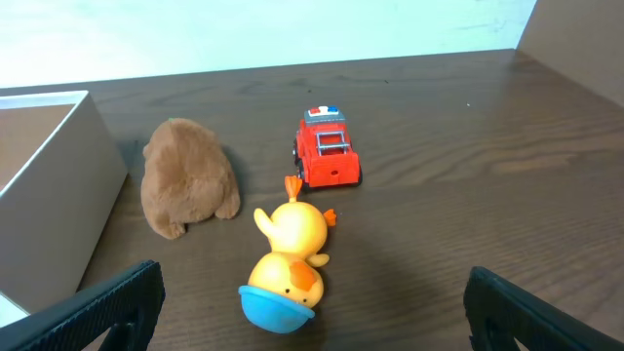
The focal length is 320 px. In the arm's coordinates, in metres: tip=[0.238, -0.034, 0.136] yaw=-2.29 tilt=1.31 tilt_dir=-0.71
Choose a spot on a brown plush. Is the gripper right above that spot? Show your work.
Brown plush: at (187, 190)
Where the gripper would land: below the picture
Offset right in the picture ~ -0.112 m
Offset up in the picture ~ 0.152 m
Picture right, in the arm's axes = (cos(yaw), sin(yaw)) = (cos(-2.29), sin(-2.29)) = (-0.659, -0.752)
Picture up, in the arm's axes = (-sin(yaw), cos(yaw)) = (0.752, -0.659)
Move = offset right * picture right + offset up * picture up = -0.112 * (-0.659, -0.752) + 0.152 * (0.752, -0.659) = (0.188, -0.016) m
Goal = tip + move = (0.238, -0.034) + (0.188, -0.016) = (0.426, -0.050) m
Length of the move = sqrt(0.188**2 + (-0.016)**2) = 0.189 m
Lined up (within 0.02 m)? 0.189 >= 0.02, so no
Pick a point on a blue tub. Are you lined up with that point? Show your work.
Blue tub: at (276, 310)
Where the gripper would land: below the picture
Offset right in the picture ~ -0.027 m
Offset up in the picture ~ 0.049 m
Picture right, in the arm's axes = (cos(yaw), sin(yaw)) = (cos(-2.29), sin(-2.29)) = (-0.659, -0.752)
Picture up, in the arm's axes = (-sin(yaw), cos(yaw)) = (0.752, -0.659)
Move = offset right * picture right + offset up * picture up = -0.027 * (-0.659, -0.752) + 0.049 * (0.752, -0.659) = (0.055, -0.012) m
Goal = tip + move = (0.238, -0.034) + (0.055, -0.012) = (0.293, -0.046) m
Length of the move = sqrt(0.055**2 + (-0.012)**2) = 0.056 m
Lined up (within 0.02 m)? 0.056 >= 0.02, so no
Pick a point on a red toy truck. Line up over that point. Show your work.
Red toy truck: at (328, 148)
Where the gripper would land: below the picture
Offset right in the picture ~ 0.013 m
Offset up in the picture ~ 0.200 m
Picture right, in the arm's axes = (cos(yaw), sin(yaw)) = (cos(-2.29), sin(-2.29)) = (-0.659, -0.752)
Picture up, in the arm's axes = (-sin(yaw), cos(yaw)) = (0.752, -0.659)
Move = offset right * picture right + offset up * picture up = 0.013 * (-0.659, -0.752) + 0.200 * (0.752, -0.659) = (0.142, -0.142) m
Goal = tip + move = (0.238, -0.034) + (0.142, -0.142) = (0.380, -0.176) m
Length of the move = sqrt(0.142**2 + (-0.142)**2) = 0.201 m
Already lined up (within 0.02 m)? 0.201 >= 0.02, so no
